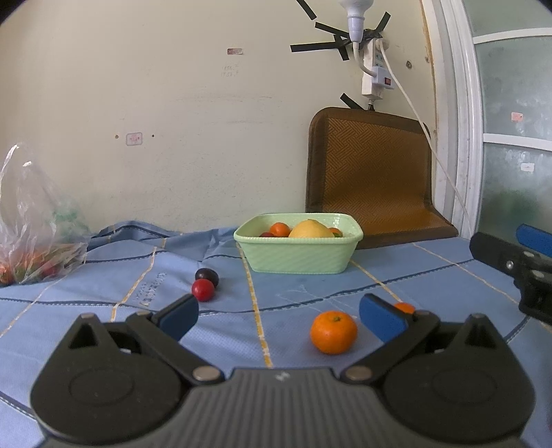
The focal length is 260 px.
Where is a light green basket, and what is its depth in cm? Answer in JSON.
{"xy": [298, 257], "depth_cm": 32.1}
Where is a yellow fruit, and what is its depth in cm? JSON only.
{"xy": [311, 229], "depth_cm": 32.9}
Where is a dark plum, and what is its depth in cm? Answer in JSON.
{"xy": [207, 276], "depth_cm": 28.6}
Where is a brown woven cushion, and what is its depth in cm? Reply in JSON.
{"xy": [373, 176], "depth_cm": 54.3}
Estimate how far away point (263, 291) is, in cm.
29.0
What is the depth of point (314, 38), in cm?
43.5
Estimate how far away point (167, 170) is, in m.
0.443
